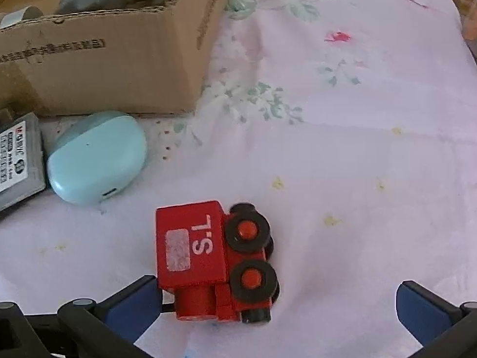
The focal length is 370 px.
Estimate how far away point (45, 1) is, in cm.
24.0
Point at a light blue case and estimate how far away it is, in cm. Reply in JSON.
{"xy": [98, 156], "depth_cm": 16.7}
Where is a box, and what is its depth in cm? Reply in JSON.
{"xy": [134, 61], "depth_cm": 15.6}
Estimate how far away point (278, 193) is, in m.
0.185
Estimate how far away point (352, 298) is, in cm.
16.4
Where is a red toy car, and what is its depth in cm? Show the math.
Pixel: (212, 255)
Edges: (215, 201), (220, 320)
Apparent span = √((220 − 215)² + (320 − 201)²) = 119 px
True span ≈ 4.9 cm
Distance = focal length × true span / apparent span = 370 × 4.9 / 119 = 15.2 cm
